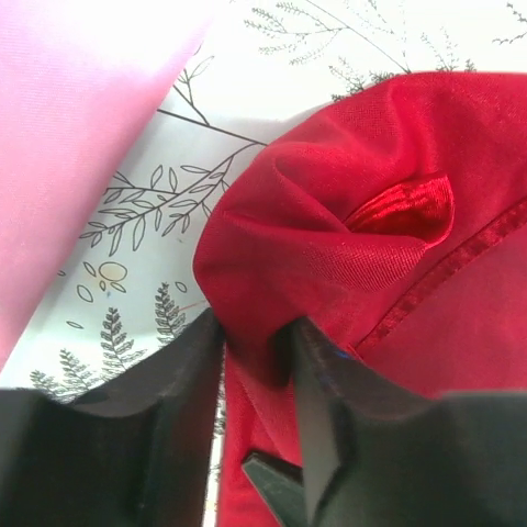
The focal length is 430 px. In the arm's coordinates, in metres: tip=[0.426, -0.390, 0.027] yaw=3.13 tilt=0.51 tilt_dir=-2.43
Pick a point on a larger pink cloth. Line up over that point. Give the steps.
Larger pink cloth: pixel (36, 92)
Spot straight below the gripper: (254, 319)
Gap right in the picture ~ -0.051 m
Gap up in the picture ~ 0.077 m
Picture right, in the arm's axes = (cos(yaw), sin(yaw)) = (cos(3.13), sin(3.13)) = (-1.000, 0.012)
Picture up, in the arm's axes = (-sin(yaw), cos(yaw)) = (-0.012, -1.000)
Move = gap right * picture right + gap up * picture up = -0.051 * (-1.000, 0.012) + 0.077 * (-0.012, -1.000) = (0.050, -0.078) m
Target = tip + move = (0.426, -0.390) + (0.050, -0.078) = (0.476, -0.468) m
Length of the move = sqrt(0.050**2 + (-0.078)**2) = 0.093 m
Already lined up (within 0.02 m)? 0.093 >= 0.02, so no
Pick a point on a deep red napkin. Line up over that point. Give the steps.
Deep red napkin: pixel (432, 219)
Spot straight below the gripper: (254, 319)
Gap right in the picture ~ 0.059 m
Gap up in the picture ~ 0.033 m
Picture right, in the arm's axes = (cos(yaw), sin(yaw)) = (cos(3.13), sin(3.13)) = (-1.000, 0.012)
Picture up, in the arm's axes = (-sin(yaw), cos(yaw)) = (-0.012, -1.000)
Move = gap right * picture right + gap up * picture up = 0.059 * (-1.000, 0.012) + 0.033 * (-0.012, -1.000) = (-0.059, -0.032) m
Target = tip + move = (0.426, -0.390) + (-0.059, -0.032) = (0.367, -0.422) m
Length of the move = sqrt((-0.059)**2 + (-0.032)**2) = 0.067 m
Already lined up (within 0.02 m)? 0.067 >= 0.02, so no
